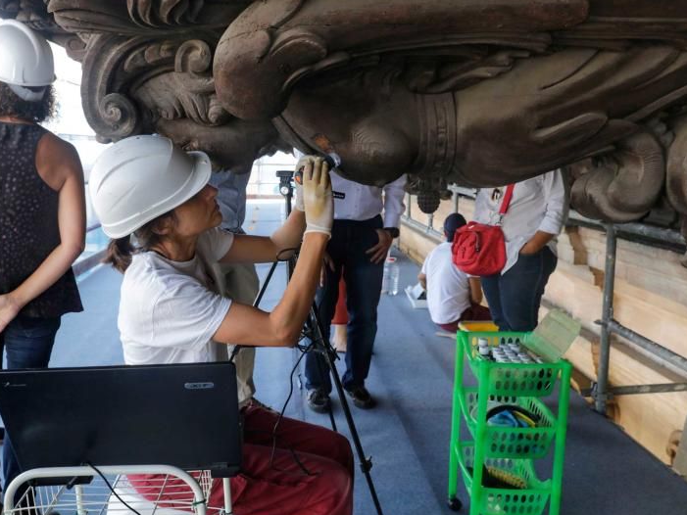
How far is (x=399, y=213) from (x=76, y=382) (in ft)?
6.75

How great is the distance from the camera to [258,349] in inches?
133

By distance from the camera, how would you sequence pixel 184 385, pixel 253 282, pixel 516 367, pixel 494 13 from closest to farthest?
pixel 494 13 < pixel 184 385 < pixel 516 367 < pixel 253 282

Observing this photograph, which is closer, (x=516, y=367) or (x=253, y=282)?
(x=516, y=367)

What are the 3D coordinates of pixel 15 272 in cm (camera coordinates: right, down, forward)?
(-83, 4, 157)

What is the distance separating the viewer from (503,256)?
2383mm

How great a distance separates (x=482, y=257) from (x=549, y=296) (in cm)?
157

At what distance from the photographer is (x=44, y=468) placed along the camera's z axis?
1.11 m

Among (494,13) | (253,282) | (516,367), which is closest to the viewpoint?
(494,13)

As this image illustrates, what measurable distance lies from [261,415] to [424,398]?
1532 millimetres

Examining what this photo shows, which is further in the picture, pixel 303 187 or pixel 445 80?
pixel 303 187

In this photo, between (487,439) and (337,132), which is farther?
(487,439)

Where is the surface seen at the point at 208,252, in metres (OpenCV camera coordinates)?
(-0.33, -0.01, 1.54)

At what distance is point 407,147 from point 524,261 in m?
1.61

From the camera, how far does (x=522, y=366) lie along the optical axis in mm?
1682

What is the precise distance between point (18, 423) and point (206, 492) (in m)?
0.38

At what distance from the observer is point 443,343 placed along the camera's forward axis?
374 cm

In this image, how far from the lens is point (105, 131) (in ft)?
3.15

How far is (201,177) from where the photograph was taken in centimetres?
119

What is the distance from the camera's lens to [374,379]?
315 cm

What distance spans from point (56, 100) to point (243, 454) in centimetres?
107

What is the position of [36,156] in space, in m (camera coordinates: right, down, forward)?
(-0.76, -0.25, 1.54)

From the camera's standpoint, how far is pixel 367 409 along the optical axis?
9.12 feet
